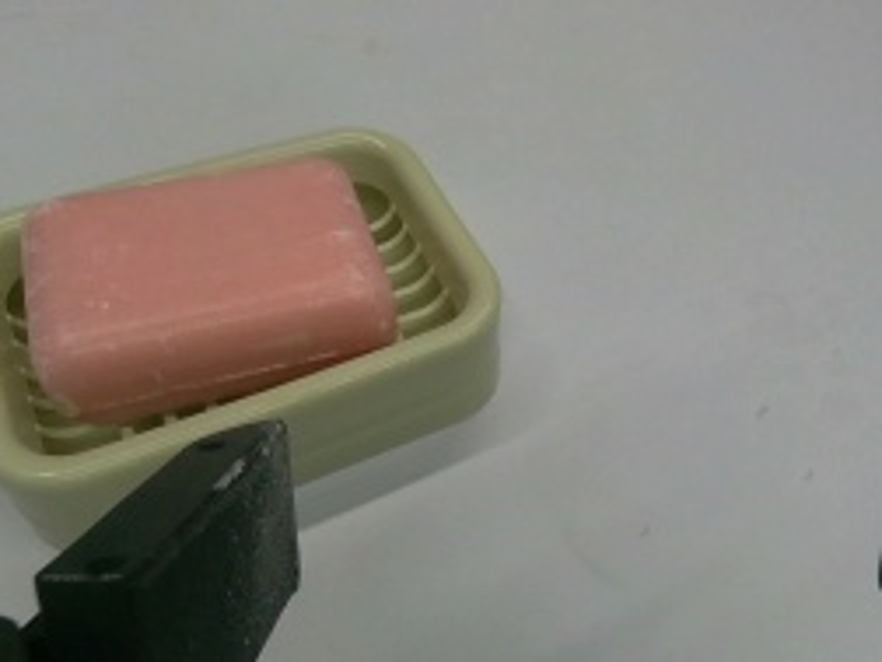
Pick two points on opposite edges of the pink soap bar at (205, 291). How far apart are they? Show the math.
Physical size: about 7.4 cm
Edges: (29, 321), (378, 262)
Size in the image = sqrt((378 - 29)^2 + (321 - 262)^2) = 354 px
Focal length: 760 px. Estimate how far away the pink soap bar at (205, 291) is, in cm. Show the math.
Depth = focal length * physical size / size in the image = 760 * 7.4 / 354 = 15.9 cm
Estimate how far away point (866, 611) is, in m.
0.190
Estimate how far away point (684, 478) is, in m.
0.205
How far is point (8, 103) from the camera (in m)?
0.254
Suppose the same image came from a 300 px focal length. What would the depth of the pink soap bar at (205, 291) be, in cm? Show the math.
Depth = focal length * physical size / size in the image = 300 * 7.4 / 354 = 6.3 cm
